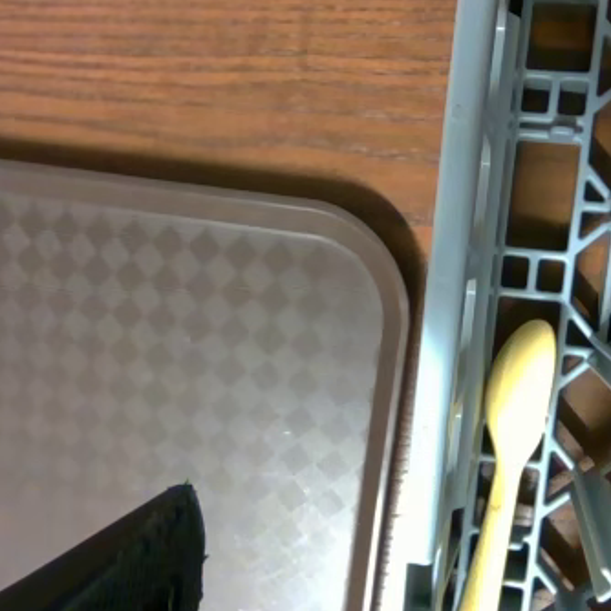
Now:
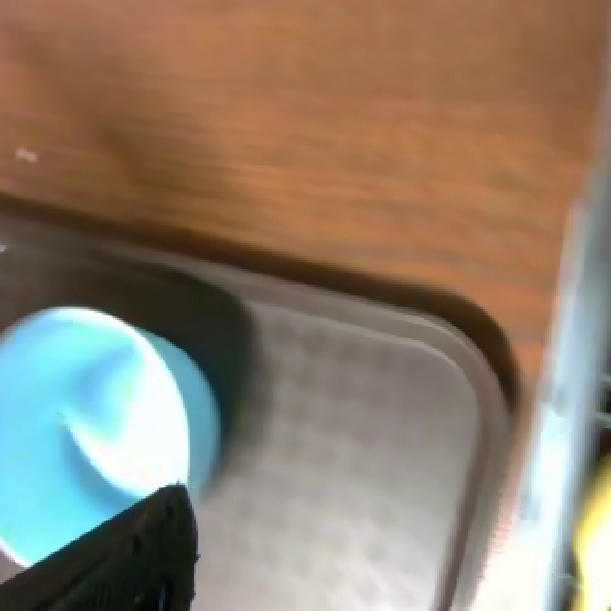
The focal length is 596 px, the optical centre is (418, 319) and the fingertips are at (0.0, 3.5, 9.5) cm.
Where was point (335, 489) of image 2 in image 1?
[249, 401]
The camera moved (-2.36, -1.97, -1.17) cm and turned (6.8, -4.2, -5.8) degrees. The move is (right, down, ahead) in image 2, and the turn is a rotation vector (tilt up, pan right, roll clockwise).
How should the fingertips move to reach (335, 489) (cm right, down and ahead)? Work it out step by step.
In image 1: (249, 401)
Lens distortion: small
Corrected for the turn = (249, 401) rotated by (-6.8, 4.2, 5.8) degrees = (281, 457)
Disparity in x = 281 - 335 = -54 px
Pixels from centre = 281 - 418 = -137 px
Depth = (focal length * move right - pixels from centre * move ahead) / disparity = (596 * (-2.36) - (-137) * (-1.17)) / (-54) = (-1406.56 - 160.29) / (-54) = -1566.85 / (-54) = 29.0 cm
Right of the camera = (x - centre x) * depth / focal length = (335 - 418) * 29.0 / 596 = -4.0 cm
Down from the camera = (y - centre y) * depth / focal length = (489 - 319) * 29.0 / 596 = 8.3 cm
Offset = (right, down, depth) - fingertips = (-4.0, 8.3, 29.0) - (0.0, 3.5, 9.5) = (-4.0, 4.8, 19.5) cm
Is that point where the fingertips would close? no
